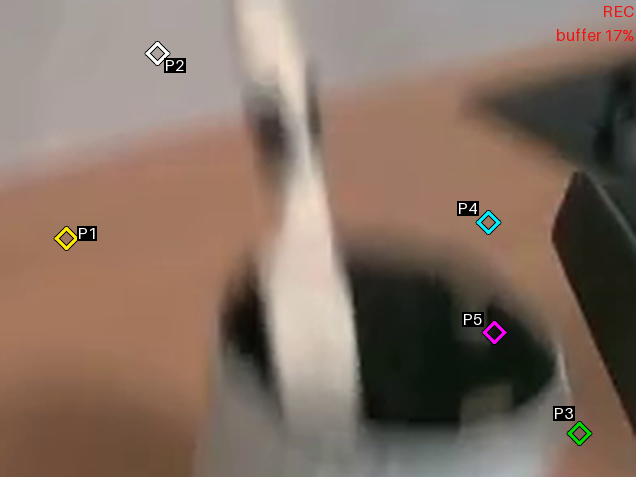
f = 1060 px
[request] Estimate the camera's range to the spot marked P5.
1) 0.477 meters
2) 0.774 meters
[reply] 1) 0.477 meters
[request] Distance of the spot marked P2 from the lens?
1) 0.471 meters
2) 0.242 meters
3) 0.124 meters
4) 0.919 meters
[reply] 4) 0.919 meters
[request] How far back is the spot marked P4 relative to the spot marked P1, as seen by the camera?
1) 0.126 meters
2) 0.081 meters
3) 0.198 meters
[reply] 1) 0.126 meters
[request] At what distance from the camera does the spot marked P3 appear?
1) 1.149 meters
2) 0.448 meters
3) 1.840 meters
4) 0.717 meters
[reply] 4) 0.717 meters
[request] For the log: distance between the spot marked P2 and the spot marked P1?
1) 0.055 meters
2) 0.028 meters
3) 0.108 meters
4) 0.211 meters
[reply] 4) 0.211 meters
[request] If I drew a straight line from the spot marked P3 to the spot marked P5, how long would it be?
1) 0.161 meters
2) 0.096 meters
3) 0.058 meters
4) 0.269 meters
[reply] 4) 0.269 meters
